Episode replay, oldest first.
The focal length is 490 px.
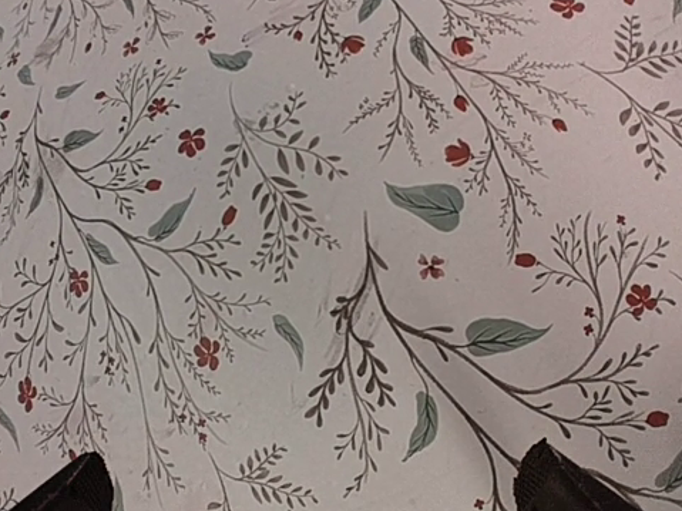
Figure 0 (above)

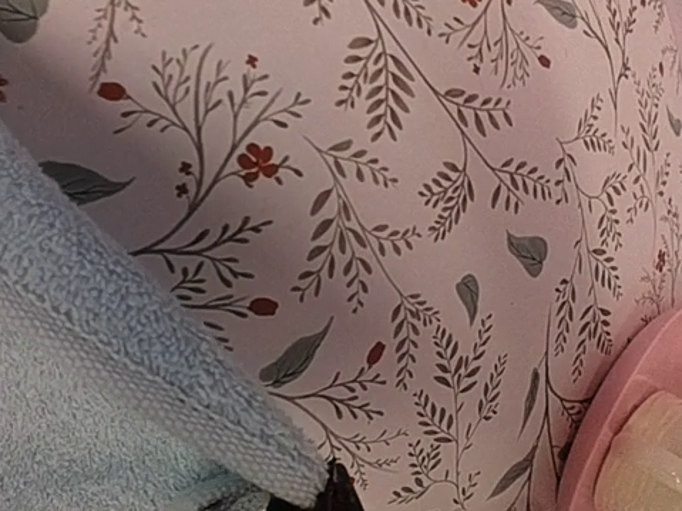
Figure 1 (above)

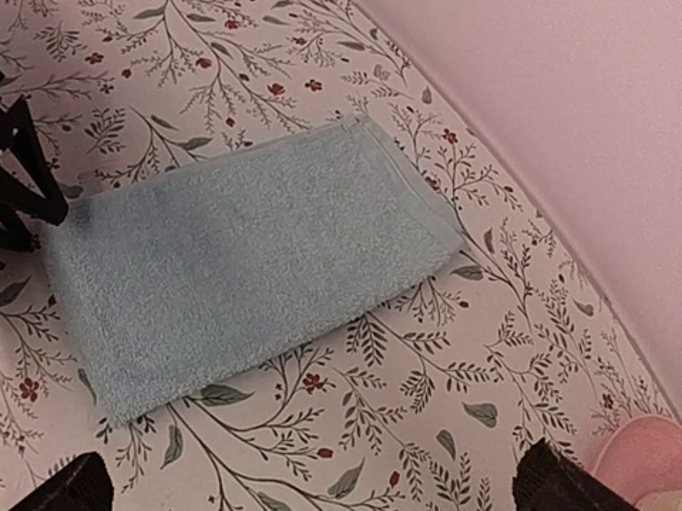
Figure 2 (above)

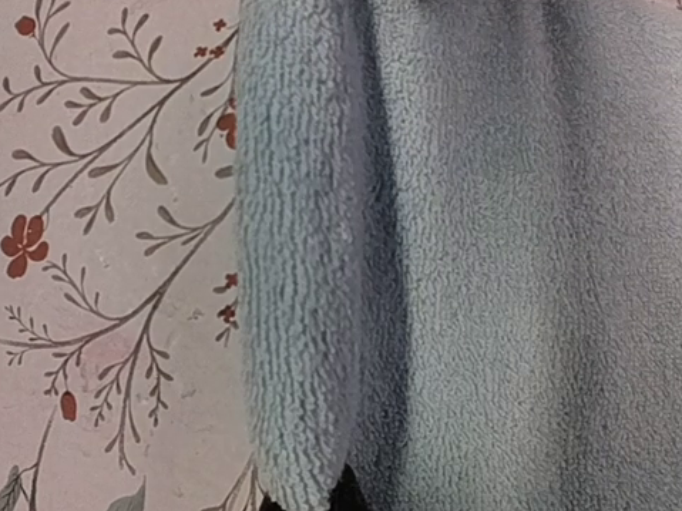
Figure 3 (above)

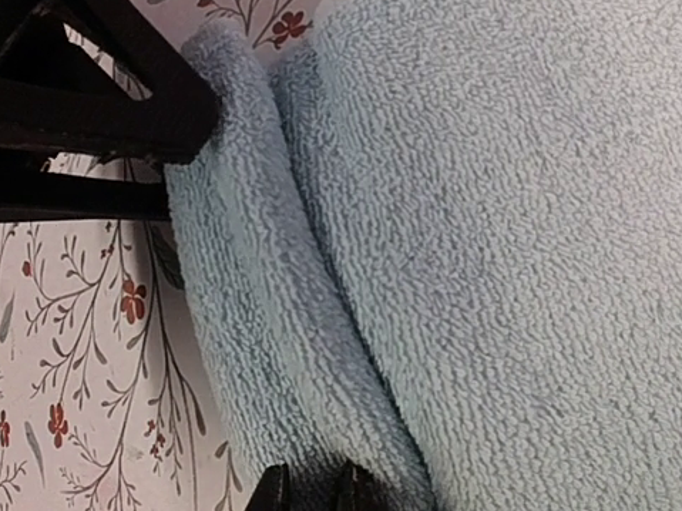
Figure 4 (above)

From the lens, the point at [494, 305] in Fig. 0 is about 18.1cm away.
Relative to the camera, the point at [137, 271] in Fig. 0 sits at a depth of 22.2cm.
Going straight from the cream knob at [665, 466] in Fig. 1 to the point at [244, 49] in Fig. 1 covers 30.1cm.
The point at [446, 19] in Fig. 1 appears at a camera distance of 17.1cm.
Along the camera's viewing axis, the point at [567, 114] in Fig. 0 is 18.9cm out.
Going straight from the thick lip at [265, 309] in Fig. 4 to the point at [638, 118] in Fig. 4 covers 8.2cm.
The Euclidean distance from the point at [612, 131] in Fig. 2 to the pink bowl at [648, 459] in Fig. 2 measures 30.0cm.
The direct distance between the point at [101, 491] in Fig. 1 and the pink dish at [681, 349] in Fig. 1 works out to 37.2cm.
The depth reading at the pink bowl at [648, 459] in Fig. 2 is 35.5cm.
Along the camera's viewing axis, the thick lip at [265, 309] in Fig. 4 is 9.7cm out.
